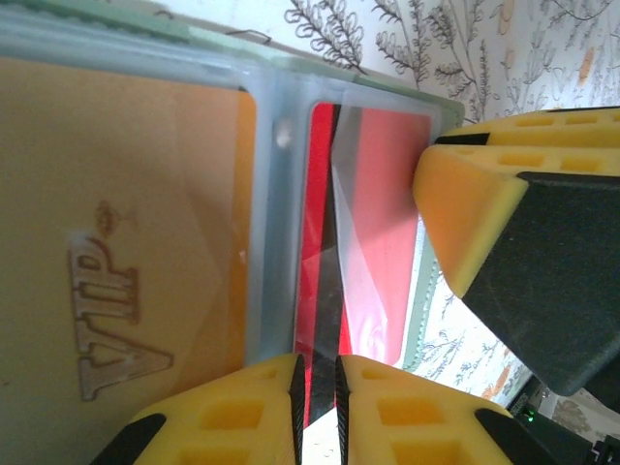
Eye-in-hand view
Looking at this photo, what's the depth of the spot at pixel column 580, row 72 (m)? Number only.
0.223

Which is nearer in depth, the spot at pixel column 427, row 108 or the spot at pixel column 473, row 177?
spot at pixel column 473, row 177

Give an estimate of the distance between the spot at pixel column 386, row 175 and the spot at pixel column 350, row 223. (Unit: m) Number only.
0.018

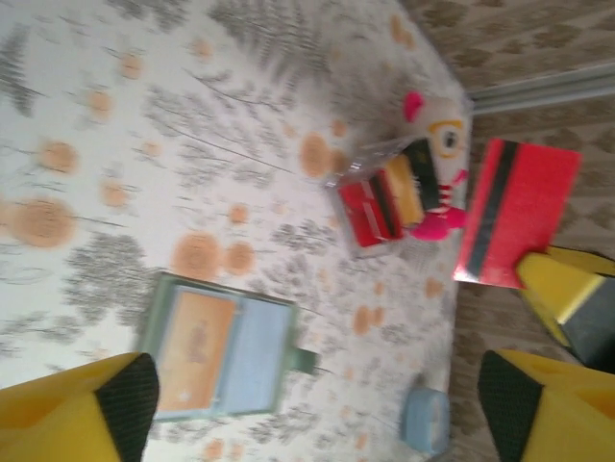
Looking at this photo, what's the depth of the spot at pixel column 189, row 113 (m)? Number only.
0.284

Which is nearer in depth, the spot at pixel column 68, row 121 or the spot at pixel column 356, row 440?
spot at pixel column 68, row 121

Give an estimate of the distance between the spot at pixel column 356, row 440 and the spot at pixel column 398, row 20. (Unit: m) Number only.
0.575

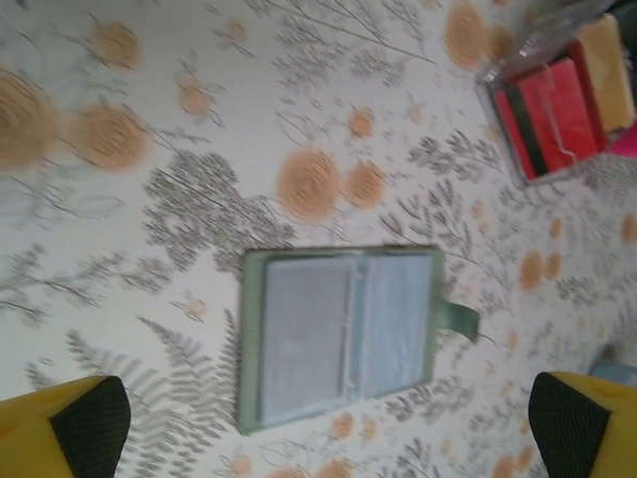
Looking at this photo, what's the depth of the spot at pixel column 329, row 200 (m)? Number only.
0.251

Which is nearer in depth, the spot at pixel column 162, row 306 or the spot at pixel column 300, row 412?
spot at pixel column 162, row 306

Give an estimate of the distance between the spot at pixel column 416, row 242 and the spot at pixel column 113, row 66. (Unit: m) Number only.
0.213

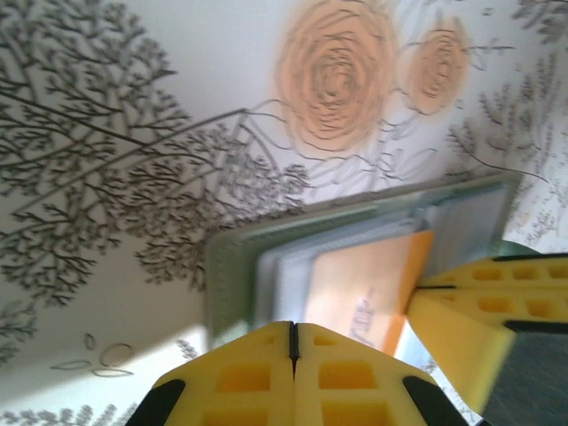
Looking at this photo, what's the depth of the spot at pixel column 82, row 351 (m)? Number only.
0.080

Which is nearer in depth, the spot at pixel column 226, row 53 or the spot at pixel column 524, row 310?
spot at pixel column 226, row 53

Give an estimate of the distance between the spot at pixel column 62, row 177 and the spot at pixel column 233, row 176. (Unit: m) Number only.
0.036

